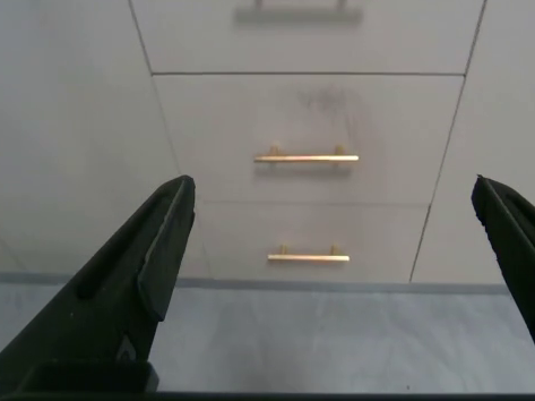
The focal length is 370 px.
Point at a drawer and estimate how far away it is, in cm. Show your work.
Position in the image: (399, 32)
Opposite edges: (141, 33), (473, 33)
Apparent size = 473 - 141 = 332 px
True size ≈ 39.0 cm
Distance = focal length * true size / apparent size = 370 * 39.0 / 332 = 43.5 cm
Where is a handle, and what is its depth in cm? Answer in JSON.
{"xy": [335, 257], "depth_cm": 67.6}
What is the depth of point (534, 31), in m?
0.415
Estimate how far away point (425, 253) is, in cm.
69.2
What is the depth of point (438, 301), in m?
0.812
